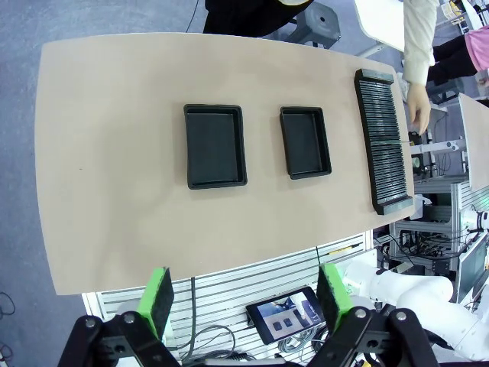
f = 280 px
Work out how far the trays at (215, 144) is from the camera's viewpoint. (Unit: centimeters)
64.2 centimeters.
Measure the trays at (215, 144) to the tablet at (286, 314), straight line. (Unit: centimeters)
55.8 centimeters.
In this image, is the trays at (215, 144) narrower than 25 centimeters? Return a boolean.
True
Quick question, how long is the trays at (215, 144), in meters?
0.191 meters.
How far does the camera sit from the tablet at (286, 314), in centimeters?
79.4 centimeters.
